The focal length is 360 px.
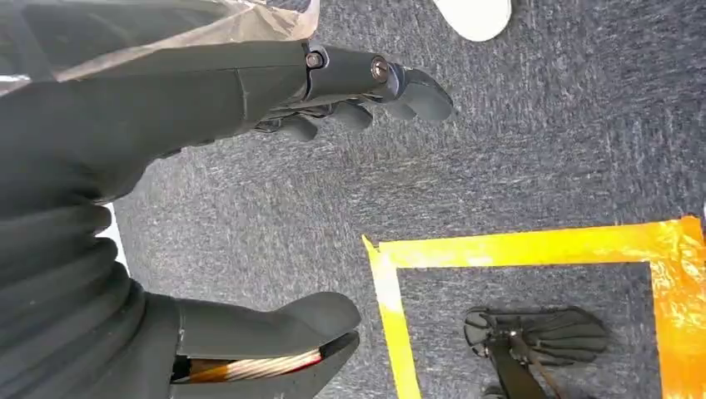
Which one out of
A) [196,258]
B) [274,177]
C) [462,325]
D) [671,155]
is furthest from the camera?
[196,258]

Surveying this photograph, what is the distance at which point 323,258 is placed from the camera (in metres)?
0.89

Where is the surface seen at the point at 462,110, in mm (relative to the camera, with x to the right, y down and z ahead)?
(184, -163, 637)

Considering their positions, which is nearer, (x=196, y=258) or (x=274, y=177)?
(x=274, y=177)

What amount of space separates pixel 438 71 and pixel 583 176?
301mm

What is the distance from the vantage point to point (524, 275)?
0.64m

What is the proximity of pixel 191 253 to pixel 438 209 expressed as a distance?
0.90m

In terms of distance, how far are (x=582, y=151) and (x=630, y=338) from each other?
12.32 inches

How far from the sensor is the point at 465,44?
0.61 metres

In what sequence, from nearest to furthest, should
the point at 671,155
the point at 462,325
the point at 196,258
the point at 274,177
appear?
the point at 671,155 → the point at 462,325 → the point at 274,177 → the point at 196,258

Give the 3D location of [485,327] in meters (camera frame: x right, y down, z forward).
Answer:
(0.239, 0.238, 0.673)

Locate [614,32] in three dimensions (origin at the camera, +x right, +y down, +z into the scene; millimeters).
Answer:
(366, -244, 505)

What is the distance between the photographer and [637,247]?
1.770ft

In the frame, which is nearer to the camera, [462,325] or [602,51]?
[602,51]

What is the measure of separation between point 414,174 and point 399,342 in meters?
0.39

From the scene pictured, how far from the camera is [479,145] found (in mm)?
634

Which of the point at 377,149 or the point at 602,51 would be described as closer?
the point at 602,51

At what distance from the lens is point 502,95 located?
598 millimetres

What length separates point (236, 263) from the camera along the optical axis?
42.93 inches

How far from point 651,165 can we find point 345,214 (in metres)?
0.56

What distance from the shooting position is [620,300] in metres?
0.56

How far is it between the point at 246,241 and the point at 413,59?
68.5 cm

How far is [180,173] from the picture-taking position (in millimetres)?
1155
